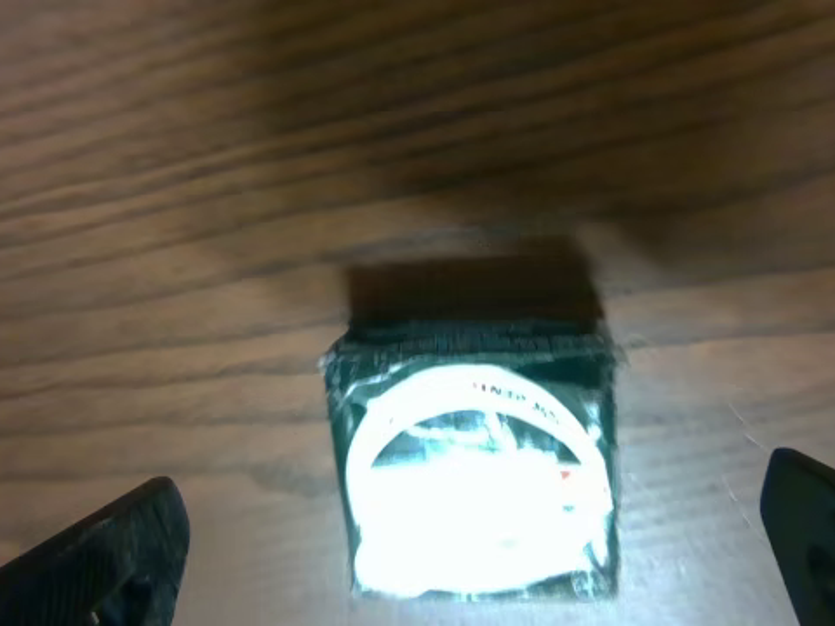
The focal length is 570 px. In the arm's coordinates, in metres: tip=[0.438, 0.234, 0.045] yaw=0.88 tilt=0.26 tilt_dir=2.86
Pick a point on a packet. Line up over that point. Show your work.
Packet: pixel (474, 456)
Spot straight below the gripper: (471, 452)
Offset right in the picture ≈ 0.001 m
Offset up in the picture ≈ -0.001 m
Picture right, in the arm's axes = (cos(yaw), sin(yaw)) = (cos(0.88), sin(0.88)) = (0.637, 0.771)
Picture up, in the arm's axes = (-sin(yaw), cos(yaw)) = (-0.771, 0.637)
Move = offset right × picture right + offset up × picture up = 0.001 × (0.637, 0.771) + (-0.001) × (-0.771, 0.637) = (0.001, 0.000) m
Target = tip + move = (0.438, 0.234) + (0.001, 0.000) = (0.439, 0.234) m
Length of the move = √(0.001² + 0.000²) = 0.001 m
Lined up to begin with (within 0.02 m)? 0.001 < 0.02, so yes
